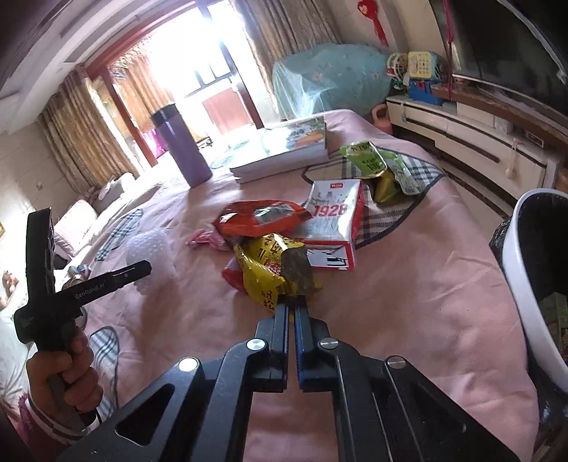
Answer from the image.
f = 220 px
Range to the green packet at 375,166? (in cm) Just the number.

20.9

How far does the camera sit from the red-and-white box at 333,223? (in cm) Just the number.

16.5

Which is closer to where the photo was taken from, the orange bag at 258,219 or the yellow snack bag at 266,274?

yellow snack bag

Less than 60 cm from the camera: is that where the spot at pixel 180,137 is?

Yep

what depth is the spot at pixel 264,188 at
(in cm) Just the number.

31.5

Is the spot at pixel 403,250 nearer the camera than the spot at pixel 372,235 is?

Yep

